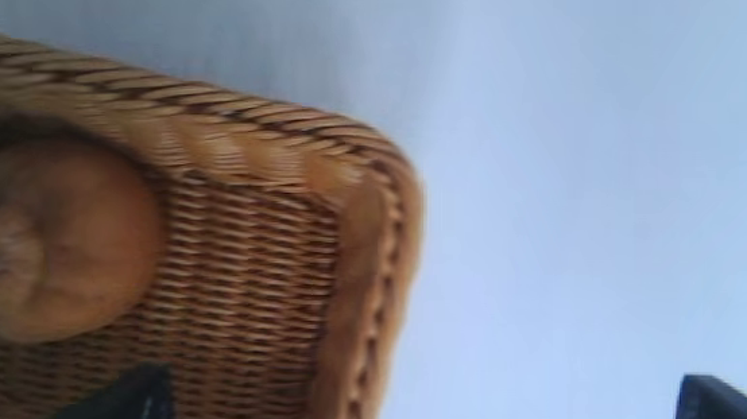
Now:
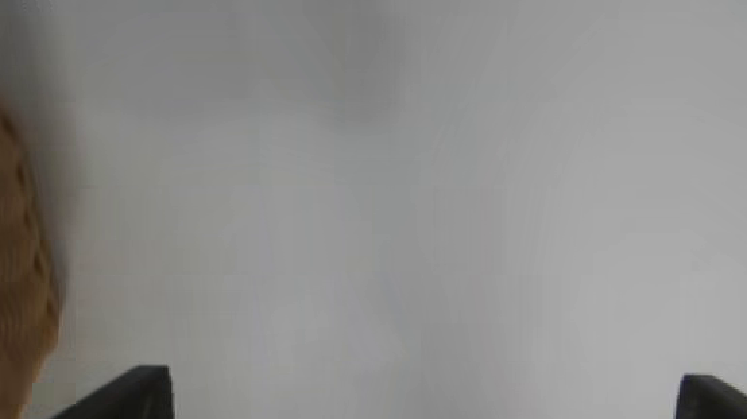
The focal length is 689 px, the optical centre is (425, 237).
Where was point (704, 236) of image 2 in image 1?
out of view
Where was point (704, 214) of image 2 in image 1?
out of view
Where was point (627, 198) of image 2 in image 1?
out of view
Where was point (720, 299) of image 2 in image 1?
out of view
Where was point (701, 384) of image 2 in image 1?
on the gripper
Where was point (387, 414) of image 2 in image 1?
out of view
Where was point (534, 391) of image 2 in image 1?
out of view
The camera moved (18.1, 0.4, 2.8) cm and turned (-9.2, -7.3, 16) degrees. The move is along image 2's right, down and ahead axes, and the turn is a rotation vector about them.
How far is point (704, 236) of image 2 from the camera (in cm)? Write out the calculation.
In image 1: out of view, so can't triangulate
Depth by eye ≈ 30.8 cm
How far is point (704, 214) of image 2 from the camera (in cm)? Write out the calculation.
In image 1: out of view, so can't triangulate
Depth by eye ≈ 30.7 cm
